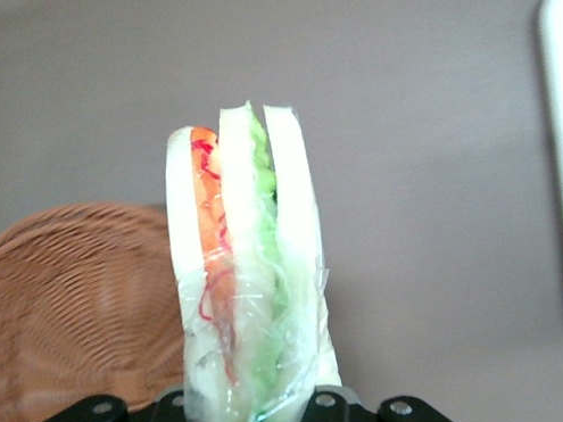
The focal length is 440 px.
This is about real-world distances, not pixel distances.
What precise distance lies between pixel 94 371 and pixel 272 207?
298mm

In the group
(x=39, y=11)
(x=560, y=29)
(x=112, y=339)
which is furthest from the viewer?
(x=39, y=11)

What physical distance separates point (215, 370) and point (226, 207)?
0.047m

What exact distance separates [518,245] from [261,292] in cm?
26.0

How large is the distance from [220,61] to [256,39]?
3.3 cm

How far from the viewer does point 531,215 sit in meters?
0.307

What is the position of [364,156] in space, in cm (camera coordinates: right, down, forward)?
(6.2, -4.1, 32.9)

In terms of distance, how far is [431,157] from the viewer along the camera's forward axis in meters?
0.320

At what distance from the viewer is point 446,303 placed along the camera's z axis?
1.051 feet

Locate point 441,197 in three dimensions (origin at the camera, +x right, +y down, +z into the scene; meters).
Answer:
(0.118, -0.010, 0.319)

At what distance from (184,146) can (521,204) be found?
0.854ft

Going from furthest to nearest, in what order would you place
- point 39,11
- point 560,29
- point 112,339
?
1. point 39,11
2. point 112,339
3. point 560,29

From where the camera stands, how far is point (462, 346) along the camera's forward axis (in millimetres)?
319

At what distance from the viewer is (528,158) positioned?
307 mm

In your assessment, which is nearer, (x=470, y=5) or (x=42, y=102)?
(x=470, y=5)

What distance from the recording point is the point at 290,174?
140 millimetres

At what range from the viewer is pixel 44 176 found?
0.380 m

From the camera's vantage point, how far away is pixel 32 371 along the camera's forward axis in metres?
0.372

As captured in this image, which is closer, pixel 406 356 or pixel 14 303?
pixel 406 356

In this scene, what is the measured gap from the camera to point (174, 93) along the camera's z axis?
0.356 meters

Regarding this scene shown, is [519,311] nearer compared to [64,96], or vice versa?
[519,311]

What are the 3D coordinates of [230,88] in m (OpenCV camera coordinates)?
(-0.039, -0.095, 0.347)

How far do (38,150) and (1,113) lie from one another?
4.6 cm
